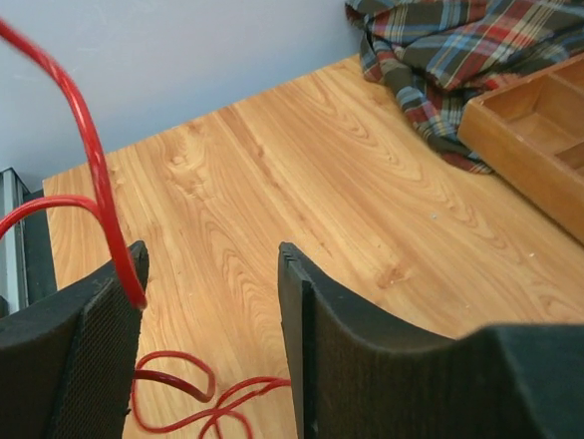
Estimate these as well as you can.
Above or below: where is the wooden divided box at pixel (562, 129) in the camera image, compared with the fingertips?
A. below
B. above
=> B. above
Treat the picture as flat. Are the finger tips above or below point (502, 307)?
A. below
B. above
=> B. above
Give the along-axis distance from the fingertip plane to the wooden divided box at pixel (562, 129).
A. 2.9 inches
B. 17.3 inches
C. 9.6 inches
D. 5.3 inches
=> C. 9.6 inches
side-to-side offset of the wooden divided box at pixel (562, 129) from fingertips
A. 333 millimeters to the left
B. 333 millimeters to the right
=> B. 333 millimeters to the right
